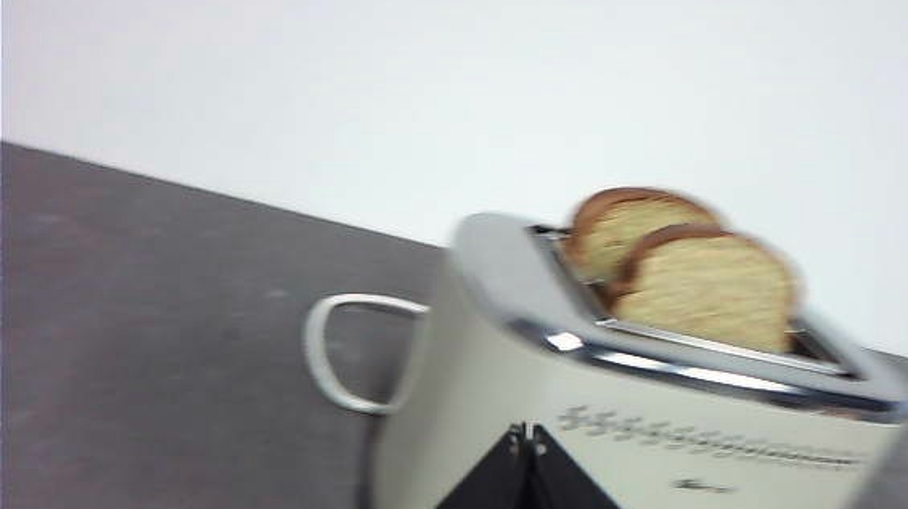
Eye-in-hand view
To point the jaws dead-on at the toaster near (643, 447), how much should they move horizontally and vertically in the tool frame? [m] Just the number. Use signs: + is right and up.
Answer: (0.052, -0.101)
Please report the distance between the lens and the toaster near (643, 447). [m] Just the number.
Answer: 0.322
